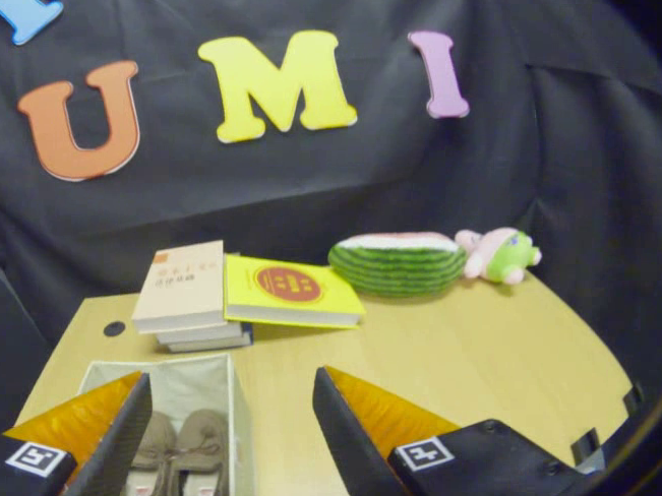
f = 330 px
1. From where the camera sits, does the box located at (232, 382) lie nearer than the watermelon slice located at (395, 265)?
yes
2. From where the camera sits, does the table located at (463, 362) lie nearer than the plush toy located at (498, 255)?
yes
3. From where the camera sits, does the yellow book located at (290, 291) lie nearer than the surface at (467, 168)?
yes
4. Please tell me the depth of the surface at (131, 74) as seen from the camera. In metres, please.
0.58 metres
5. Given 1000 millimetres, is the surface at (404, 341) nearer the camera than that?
yes
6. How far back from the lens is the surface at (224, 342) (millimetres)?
539 millimetres
